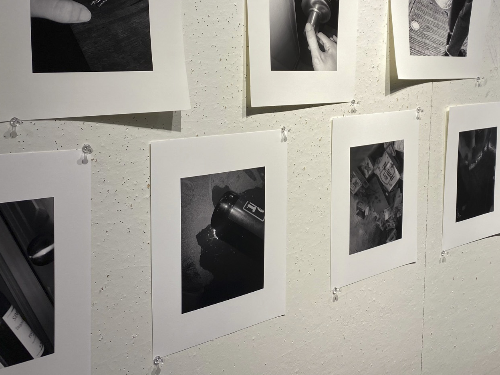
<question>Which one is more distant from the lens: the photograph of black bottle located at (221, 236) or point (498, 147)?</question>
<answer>point (498, 147)</answer>
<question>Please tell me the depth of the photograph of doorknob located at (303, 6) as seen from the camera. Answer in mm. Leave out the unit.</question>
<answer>794</answer>
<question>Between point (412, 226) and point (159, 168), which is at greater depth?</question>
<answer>point (412, 226)</answer>
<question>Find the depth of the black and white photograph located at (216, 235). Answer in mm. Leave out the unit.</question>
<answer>754</answer>
